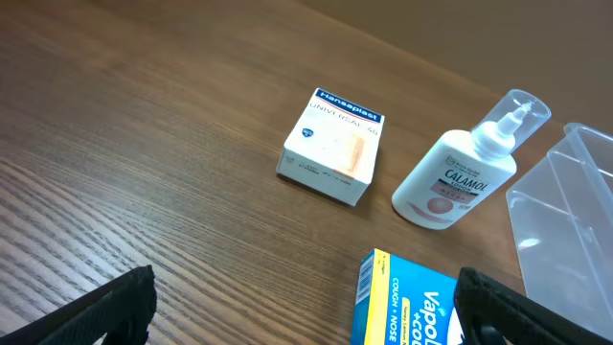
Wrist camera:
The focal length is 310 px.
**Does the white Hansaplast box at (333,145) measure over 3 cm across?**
Yes.

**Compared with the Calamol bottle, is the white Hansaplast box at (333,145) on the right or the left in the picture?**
Left.

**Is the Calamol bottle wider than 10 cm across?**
No.

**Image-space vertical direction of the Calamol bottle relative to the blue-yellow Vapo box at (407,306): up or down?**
Up.

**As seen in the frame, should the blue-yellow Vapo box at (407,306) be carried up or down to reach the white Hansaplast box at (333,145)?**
Up.

